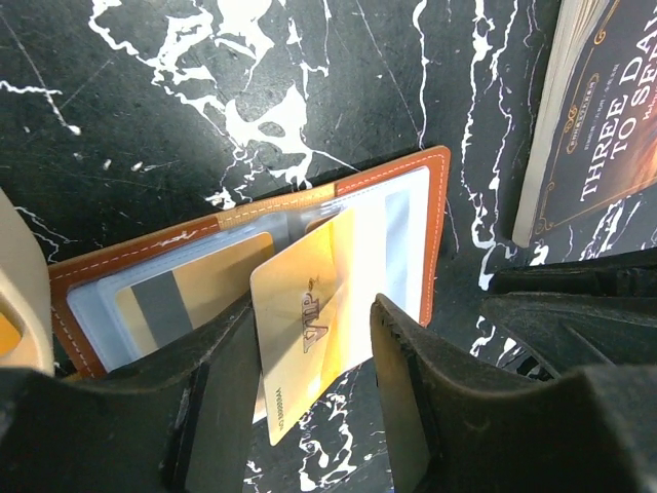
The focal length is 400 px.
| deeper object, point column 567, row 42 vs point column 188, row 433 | Point column 567, row 42. |
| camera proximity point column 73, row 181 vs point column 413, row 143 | Point column 73, row 181. |
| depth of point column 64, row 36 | 9 centimeters. |
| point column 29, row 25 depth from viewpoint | 9 centimeters. |
